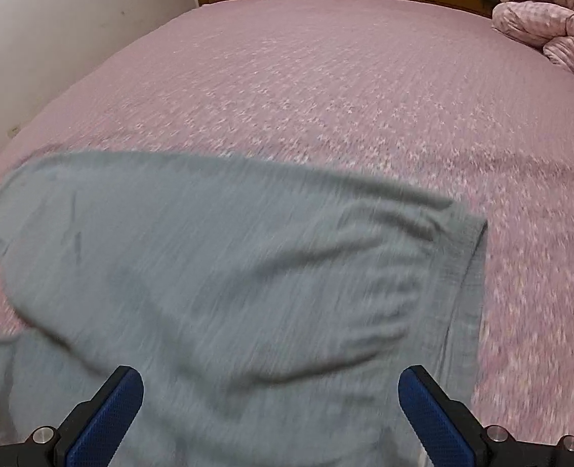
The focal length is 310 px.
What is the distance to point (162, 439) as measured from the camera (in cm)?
13.6

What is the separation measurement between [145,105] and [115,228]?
0.249 metres

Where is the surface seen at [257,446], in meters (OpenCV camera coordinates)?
(-0.015, 0.111, 0.135)

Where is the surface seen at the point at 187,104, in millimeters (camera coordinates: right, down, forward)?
(-129, -177, 376)

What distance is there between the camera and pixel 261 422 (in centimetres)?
14.4

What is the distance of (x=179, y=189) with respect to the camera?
26.5 cm

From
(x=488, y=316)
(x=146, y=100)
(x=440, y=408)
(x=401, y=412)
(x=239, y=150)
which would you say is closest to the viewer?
(x=440, y=408)

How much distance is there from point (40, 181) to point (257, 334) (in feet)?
1.201

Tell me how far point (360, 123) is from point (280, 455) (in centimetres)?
31.2

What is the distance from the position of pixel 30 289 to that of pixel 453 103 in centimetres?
54.3

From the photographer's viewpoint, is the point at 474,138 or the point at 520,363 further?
the point at 474,138

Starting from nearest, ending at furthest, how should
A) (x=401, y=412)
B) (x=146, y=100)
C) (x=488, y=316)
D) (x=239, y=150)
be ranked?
(x=401, y=412) → (x=488, y=316) → (x=239, y=150) → (x=146, y=100)

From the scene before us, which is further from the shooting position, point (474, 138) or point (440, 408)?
point (474, 138)

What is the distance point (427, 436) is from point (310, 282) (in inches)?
5.21

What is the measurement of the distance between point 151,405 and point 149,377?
1.8 cm

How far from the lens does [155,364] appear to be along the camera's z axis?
16.6 cm

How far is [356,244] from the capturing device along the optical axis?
21.6cm

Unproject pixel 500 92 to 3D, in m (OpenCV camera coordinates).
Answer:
(0.377, -0.264, 0.415)

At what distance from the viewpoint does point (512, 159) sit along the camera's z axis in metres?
0.288

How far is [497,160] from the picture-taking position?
0.933 ft

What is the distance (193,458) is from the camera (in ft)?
0.428

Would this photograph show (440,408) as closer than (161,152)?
Yes

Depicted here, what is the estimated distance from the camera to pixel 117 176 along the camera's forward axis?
290mm
